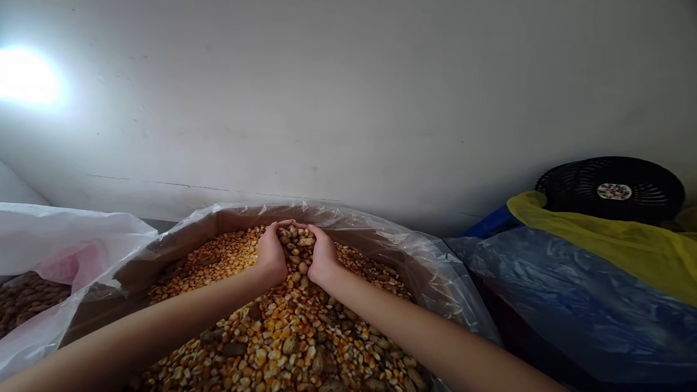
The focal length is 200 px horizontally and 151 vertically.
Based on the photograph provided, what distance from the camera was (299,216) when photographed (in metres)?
0.436

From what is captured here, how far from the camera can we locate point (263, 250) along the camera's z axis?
0.272 meters

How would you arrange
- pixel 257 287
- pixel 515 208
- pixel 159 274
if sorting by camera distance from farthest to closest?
pixel 515 208
pixel 159 274
pixel 257 287

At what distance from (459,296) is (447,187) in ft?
0.896

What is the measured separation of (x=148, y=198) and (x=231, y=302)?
0.436 metres

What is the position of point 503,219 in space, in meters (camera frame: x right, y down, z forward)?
(0.274, 0.056, 0.485)

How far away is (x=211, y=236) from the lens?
0.357 meters

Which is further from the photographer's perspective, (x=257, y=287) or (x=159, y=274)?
(x=159, y=274)

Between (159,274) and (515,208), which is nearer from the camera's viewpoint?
(159,274)

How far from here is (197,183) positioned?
0.380m

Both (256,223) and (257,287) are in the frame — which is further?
(256,223)

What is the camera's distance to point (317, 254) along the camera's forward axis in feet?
0.971

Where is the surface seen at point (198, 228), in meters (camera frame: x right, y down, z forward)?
(-0.270, 0.083, 0.304)

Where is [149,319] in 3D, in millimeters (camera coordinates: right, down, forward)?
(-178, 153, 143)

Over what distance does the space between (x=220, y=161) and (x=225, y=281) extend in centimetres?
28.6

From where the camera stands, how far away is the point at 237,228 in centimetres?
39.4

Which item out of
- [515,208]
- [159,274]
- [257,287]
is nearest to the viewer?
[257,287]

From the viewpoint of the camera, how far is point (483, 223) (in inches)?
20.25

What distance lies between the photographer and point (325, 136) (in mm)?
345

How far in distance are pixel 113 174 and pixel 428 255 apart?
682mm

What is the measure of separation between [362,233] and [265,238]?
21.4cm

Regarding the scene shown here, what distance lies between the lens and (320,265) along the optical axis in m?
0.285

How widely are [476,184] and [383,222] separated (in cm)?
23.5
